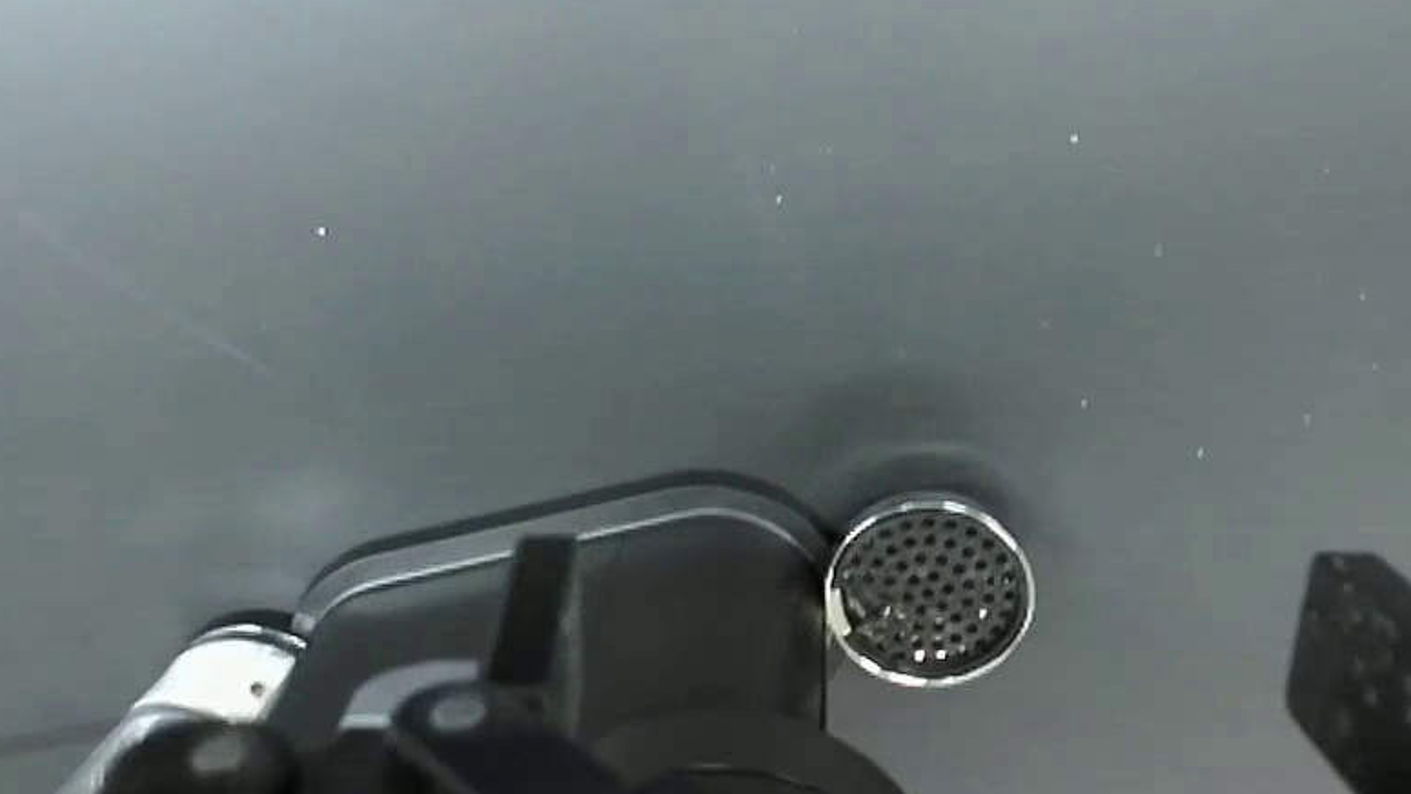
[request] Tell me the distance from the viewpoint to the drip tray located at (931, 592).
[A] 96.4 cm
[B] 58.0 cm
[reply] B
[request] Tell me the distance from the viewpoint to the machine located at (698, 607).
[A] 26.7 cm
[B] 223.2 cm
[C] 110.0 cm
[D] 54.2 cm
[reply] D
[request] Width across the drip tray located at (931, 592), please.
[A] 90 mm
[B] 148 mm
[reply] A
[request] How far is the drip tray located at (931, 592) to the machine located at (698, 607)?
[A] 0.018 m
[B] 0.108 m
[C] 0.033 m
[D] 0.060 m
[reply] B
